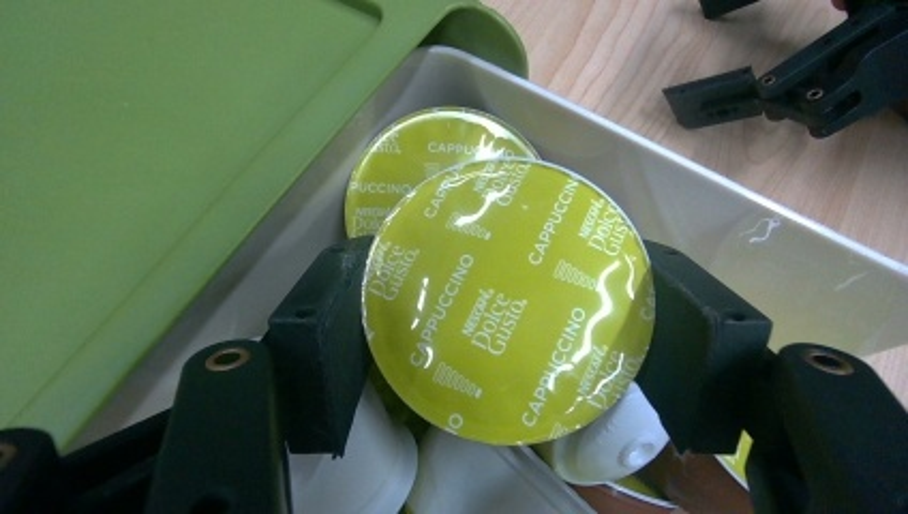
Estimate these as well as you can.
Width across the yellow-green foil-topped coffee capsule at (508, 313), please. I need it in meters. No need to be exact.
0.05
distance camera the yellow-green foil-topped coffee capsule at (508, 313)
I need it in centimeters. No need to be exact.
7
